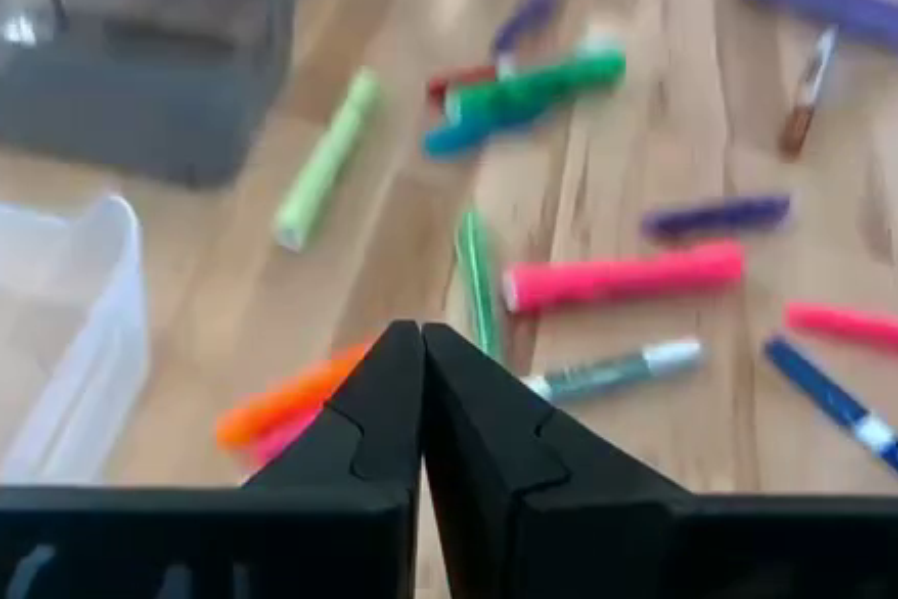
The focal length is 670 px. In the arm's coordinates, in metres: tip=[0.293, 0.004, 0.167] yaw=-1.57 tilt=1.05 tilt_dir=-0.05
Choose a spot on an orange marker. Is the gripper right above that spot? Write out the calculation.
Orange marker: at (285, 409)
Going straight down, the gripper lands at: (358, 595)
Error right in the image ≈ -0.032 m
Error up in the image ≈ 0.065 m
Image right, in the arm's axes = (cos(yaw), sin(yaw)) = (cos(-1.57), sin(-1.57)) = (0.001, -1.000)
Image up, in the arm's axes = (-sin(yaw), cos(yaw)) = (1.000, 0.001)
Move = error right × image right + error up × image up = -0.032 × (0.001, -1.000) + 0.065 × (1.000, 0.001) = (0.065, 0.032) m
Goal = tip + move = (0.293, 0.004) + (0.065, 0.032) = (0.358, 0.036) m
Distance to move = √(0.065² + 0.032²) = 0.072 m
Lined up (within 0.02 m)? 0.072 ≥ 0.02, so no
